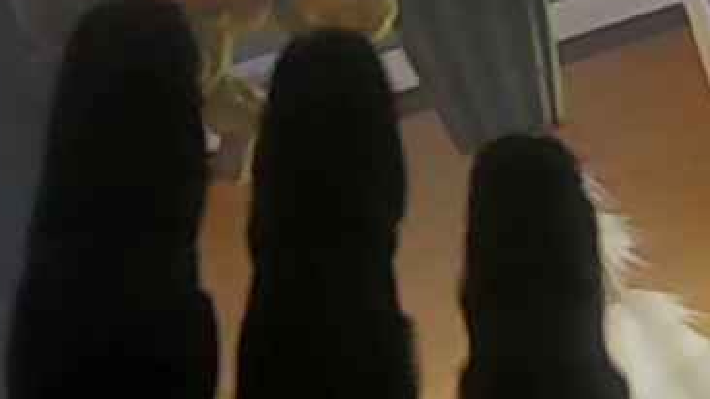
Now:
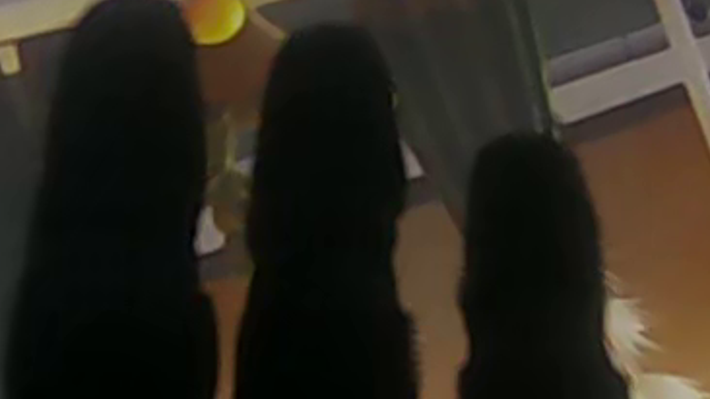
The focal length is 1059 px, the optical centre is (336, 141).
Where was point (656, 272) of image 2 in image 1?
[646, 189]
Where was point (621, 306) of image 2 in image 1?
[611, 223]
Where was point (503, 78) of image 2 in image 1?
out of view
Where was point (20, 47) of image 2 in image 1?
out of view
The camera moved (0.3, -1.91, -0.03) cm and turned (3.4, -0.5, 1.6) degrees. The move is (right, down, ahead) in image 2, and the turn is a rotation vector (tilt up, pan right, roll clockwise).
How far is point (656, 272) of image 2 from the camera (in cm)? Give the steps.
Match in image 1: (646, 189)
Lens distortion: small
Corrected for the turn = (646, 189) rotated by (-3.4, 0.5, -1.6) degrees = (660, 244)
Parallax in y = 244 - 272 = -28 px
Pixels from centre = 244 - 141 = 103 px
Depth = (focal length * move down - pixels from centre * move ahead) / parallax = (1059 * (-1.91) - 103 * (-0.03)) / (-28) = (-2022.69 - (-3.09)) / (-28) = -2019.6 / (-28) = 72.1 cm
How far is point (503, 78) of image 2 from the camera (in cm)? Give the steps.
Match in image 1: out of view, so can't triangulate
Depth: about 68.9 cm
